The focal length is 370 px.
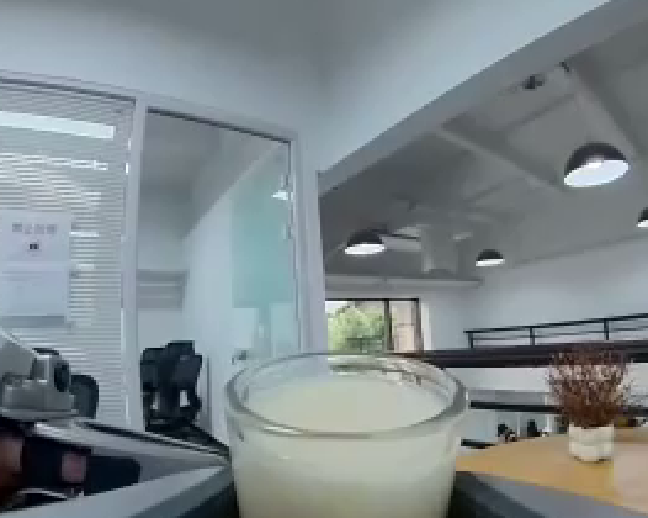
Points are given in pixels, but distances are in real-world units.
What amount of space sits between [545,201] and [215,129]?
6241 millimetres

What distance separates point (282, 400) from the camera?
82mm

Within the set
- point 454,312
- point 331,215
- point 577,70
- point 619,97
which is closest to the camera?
point 577,70

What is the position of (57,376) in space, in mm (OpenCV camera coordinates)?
(-165, 68, 197)

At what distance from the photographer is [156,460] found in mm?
163

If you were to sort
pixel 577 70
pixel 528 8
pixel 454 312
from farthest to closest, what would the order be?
pixel 454 312
pixel 577 70
pixel 528 8

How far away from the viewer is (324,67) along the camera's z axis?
8.699 ft

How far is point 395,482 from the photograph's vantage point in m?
0.065

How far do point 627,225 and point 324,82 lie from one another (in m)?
5.660

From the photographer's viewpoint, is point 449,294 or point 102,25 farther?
point 449,294

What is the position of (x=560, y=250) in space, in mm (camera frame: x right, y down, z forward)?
(4234, -227, 5955)

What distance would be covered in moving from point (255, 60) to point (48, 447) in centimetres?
265.5

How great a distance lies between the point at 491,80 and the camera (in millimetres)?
1520

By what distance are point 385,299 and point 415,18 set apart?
5151mm

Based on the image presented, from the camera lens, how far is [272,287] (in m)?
2.490

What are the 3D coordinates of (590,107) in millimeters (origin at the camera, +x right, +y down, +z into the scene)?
(3161, -1914, 3757)

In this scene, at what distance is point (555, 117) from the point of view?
421.6 centimetres

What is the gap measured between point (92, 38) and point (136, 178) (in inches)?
36.39

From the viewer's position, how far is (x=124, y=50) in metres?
1.882

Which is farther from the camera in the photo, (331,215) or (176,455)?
(331,215)

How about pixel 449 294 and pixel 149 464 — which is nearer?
pixel 149 464

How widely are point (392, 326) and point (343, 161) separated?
15.270 feet

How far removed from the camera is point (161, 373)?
381.0 cm
